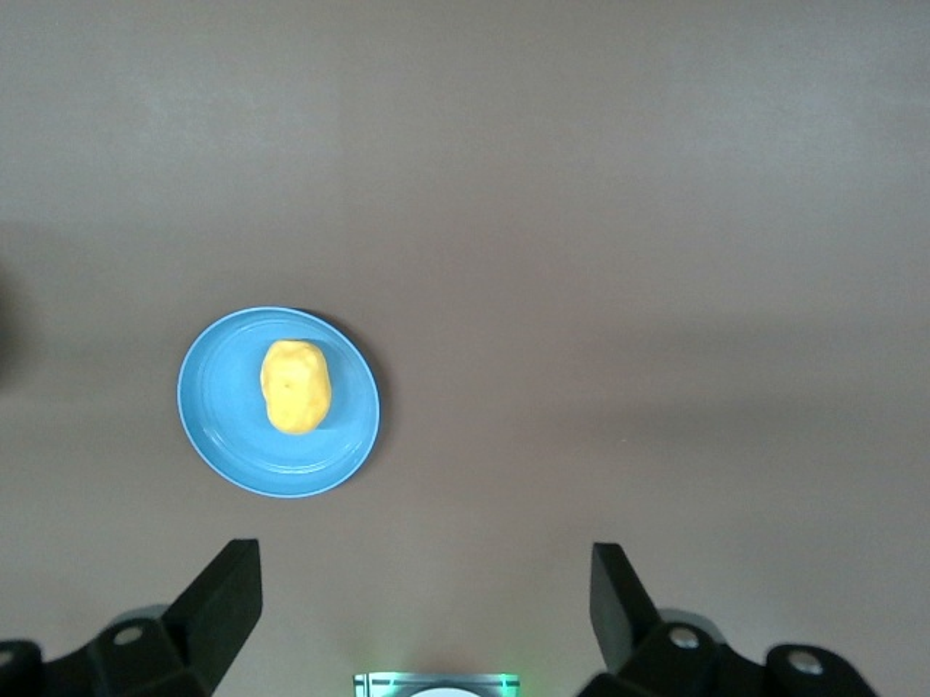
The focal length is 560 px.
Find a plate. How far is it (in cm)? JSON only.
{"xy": [221, 402], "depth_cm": 56.8}
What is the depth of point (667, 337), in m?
0.545
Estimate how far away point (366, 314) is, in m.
0.547
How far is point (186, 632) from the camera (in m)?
0.112
